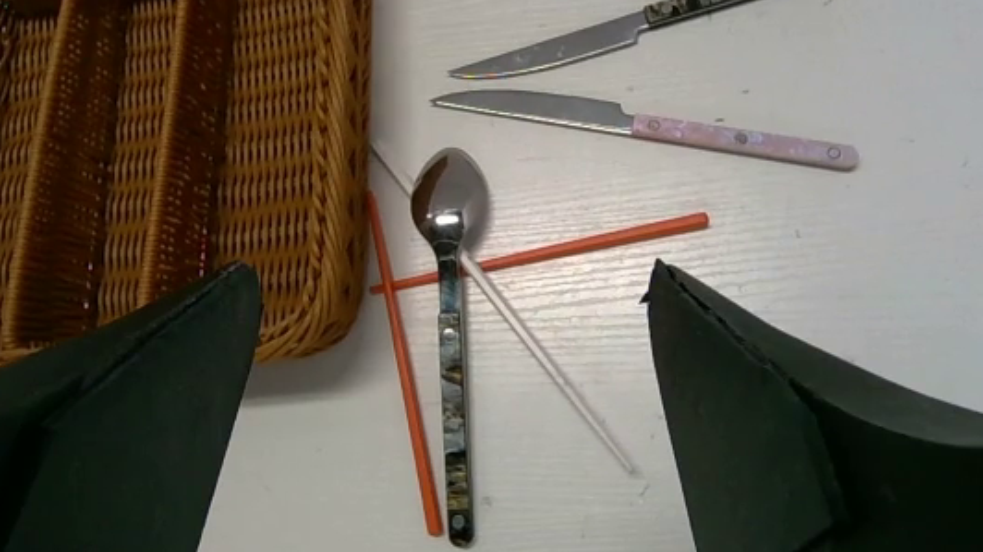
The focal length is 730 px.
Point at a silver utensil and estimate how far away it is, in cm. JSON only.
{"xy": [451, 198], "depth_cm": 41.1}
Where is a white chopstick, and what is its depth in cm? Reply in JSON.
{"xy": [381, 152], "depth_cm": 43.2}
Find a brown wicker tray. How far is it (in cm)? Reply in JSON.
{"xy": [139, 115], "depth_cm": 47.7}
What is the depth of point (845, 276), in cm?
35.5
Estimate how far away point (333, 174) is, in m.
0.37
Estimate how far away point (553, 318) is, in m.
0.38
